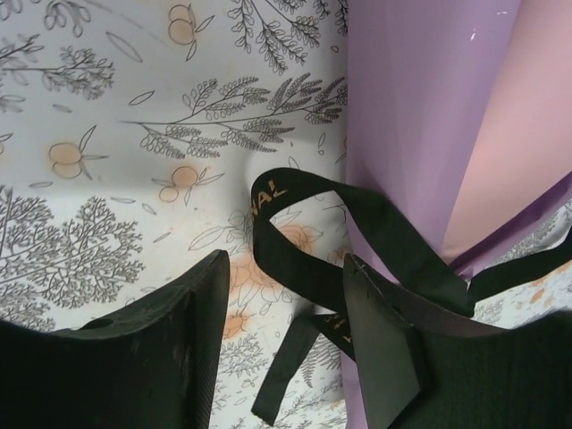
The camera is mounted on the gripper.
Input: Could you estimate how far the ribbon at 295,259 is from the camera in cm?
Output: About 19.6 centimeters.
Input: The paper at 411,116 or the spot at pixel 264,141, which one's closer?
Output: The paper at 411,116.
Input: Compute the depth of the spot at pixel 332,255 in camera coordinates. Measure in cm.
Output: About 22.7 centimeters.
Input: What is the distance between the camera and the spot at pixel 64,224 in cm?
Output: About 15.0 centimeters.
Input: From the camera, how far is the spot at pixel 444,209 in cm?
Output: About 16.4 centimeters.
Input: Depth check: which is nearer the camera, the spot at pixel 246,21 or the spot at pixel 430,315?
Output: The spot at pixel 430,315.
Input: Depth of the spot at pixel 265,181 from the viewer in cm?
Output: About 15.7 centimeters.
